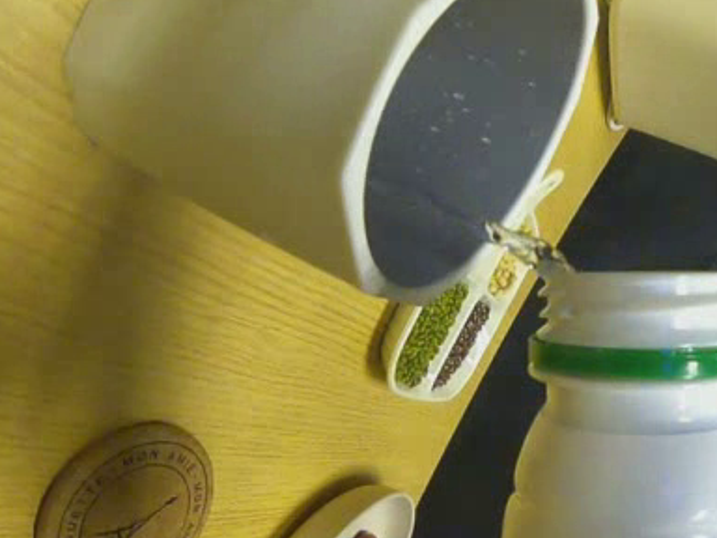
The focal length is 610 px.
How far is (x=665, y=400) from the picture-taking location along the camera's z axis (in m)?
0.08

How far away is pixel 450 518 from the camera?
68.4cm

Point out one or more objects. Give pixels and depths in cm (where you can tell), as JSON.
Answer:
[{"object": "cup", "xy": [323, 88], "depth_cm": 8.5}, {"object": "coaster", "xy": [124, 514]}, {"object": "green ring", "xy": [646, 361]}]

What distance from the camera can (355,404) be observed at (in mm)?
388

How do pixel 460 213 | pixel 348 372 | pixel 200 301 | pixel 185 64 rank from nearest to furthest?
pixel 185 64 < pixel 460 213 < pixel 200 301 < pixel 348 372

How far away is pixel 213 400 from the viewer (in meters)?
0.26

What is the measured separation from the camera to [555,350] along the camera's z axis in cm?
8.9

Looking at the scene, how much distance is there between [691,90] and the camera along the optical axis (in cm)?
41.0

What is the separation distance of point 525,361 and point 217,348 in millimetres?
521

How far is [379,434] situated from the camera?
43.9cm

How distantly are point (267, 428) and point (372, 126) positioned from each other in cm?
25.3

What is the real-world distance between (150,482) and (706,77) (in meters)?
0.45

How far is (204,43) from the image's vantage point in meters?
0.10

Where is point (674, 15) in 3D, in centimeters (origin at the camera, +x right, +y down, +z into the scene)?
(18.9, -20.9, 34.9)

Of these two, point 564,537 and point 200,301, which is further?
point 200,301

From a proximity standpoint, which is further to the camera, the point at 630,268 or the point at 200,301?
the point at 630,268

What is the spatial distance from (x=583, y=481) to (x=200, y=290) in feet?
0.57

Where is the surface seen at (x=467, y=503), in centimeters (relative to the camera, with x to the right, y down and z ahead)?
(11.5, 31.9, 68.0)
